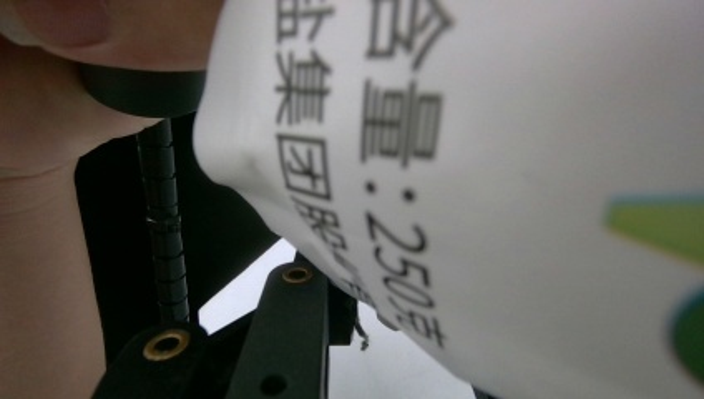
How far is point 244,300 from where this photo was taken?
1.090 ft

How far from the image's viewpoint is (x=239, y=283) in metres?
0.36

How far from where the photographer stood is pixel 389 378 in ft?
0.61

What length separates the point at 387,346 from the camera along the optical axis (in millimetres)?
204

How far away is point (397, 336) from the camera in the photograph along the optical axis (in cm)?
20.4
